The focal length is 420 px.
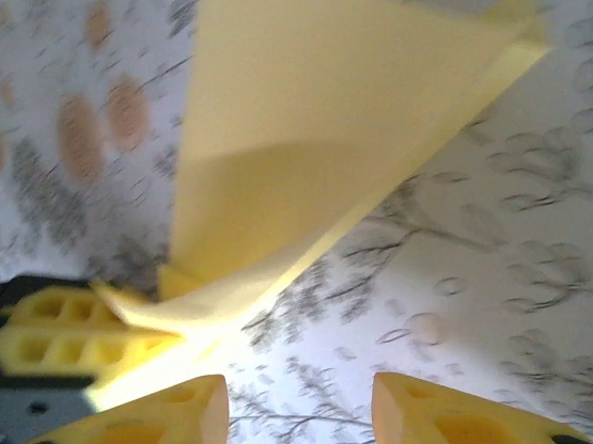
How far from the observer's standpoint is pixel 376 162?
0.11m

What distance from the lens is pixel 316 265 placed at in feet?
0.41

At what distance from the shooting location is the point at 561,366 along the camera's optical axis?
0.293ft

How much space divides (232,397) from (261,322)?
4.0 centimetres

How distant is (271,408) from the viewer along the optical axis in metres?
0.15

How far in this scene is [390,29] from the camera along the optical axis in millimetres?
99

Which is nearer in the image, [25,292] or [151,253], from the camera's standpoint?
[25,292]

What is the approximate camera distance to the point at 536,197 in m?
0.09

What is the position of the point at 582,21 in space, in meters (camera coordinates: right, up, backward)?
(0.053, 0.037, -0.078)

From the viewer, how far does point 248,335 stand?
14.8cm

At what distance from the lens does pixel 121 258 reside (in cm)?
19.0

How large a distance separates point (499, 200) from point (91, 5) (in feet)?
0.56

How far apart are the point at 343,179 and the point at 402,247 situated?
0.02 m

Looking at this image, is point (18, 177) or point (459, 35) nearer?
point (459, 35)

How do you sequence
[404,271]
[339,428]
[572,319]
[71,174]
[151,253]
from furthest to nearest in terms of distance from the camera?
[71,174] > [151,253] > [339,428] > [404,271] > [572,319]

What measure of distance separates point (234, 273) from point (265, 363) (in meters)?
0.04

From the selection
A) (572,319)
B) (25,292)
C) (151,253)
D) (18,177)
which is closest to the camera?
(572,319)

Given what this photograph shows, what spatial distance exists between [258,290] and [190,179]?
0.05 m

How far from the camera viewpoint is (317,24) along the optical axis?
11.0cm

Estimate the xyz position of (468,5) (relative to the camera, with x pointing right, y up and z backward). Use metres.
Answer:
(0.036, 0.046, -0.088)

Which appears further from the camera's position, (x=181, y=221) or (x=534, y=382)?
(x=181, y=221)

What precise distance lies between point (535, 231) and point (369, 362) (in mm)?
58

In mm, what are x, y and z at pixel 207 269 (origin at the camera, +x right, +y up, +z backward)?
(-32, -17, -152)
